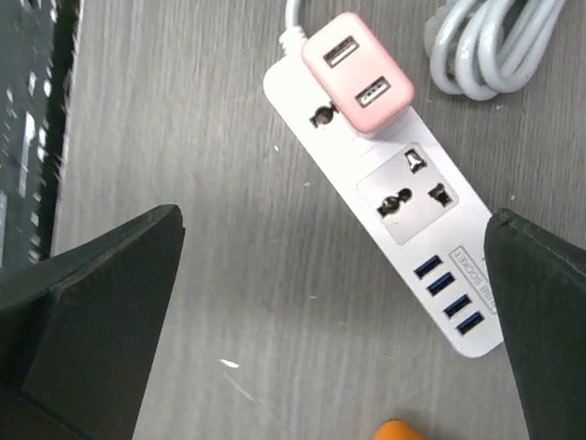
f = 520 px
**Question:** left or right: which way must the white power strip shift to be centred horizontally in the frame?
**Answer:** left

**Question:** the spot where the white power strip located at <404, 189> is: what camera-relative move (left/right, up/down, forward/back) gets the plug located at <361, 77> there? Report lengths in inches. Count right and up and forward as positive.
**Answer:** [0.8, -1.6, 1.9]

